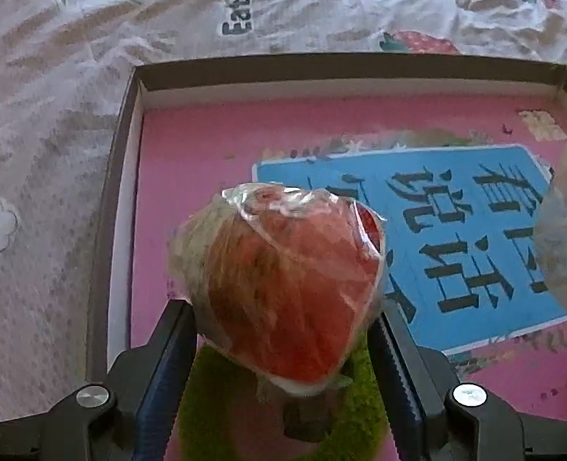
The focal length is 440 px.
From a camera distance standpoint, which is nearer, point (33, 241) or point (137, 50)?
point (33, 241)

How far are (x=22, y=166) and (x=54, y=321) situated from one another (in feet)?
0.31

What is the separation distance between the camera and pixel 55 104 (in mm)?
234

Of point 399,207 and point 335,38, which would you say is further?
point 335,38

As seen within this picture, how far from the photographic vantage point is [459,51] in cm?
32.4

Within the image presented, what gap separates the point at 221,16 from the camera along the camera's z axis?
317 mm

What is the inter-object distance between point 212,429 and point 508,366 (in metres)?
0.12

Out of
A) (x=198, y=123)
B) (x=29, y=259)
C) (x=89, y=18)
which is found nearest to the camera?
(x=29, y=259)

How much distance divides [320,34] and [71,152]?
204mm

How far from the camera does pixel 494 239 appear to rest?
0.20 metres

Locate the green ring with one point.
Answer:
[279, 457]

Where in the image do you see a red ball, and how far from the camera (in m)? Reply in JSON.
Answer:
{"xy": [288, 279], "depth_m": 0.098}

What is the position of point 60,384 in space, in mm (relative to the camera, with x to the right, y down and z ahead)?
(-84, 60, 145)

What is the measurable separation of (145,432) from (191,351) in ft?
0.12

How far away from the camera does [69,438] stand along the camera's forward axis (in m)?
0.07

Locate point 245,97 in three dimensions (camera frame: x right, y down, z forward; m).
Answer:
(-0.022, -0.077, 0.248)

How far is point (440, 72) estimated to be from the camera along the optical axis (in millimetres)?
260

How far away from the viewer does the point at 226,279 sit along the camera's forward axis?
0.10 metres

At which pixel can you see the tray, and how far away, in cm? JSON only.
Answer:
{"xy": [122, 207], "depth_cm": 18.3}

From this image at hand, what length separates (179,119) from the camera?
23.7cm
